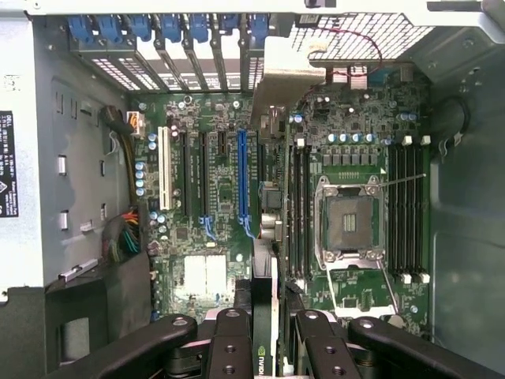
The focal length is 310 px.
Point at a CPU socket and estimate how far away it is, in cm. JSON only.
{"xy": [348, 209], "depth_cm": 33.8}
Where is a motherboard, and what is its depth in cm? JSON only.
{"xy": [215, 181], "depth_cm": 33.4}
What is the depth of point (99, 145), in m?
0.27
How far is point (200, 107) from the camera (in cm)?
33.2
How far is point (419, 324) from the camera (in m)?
0.34
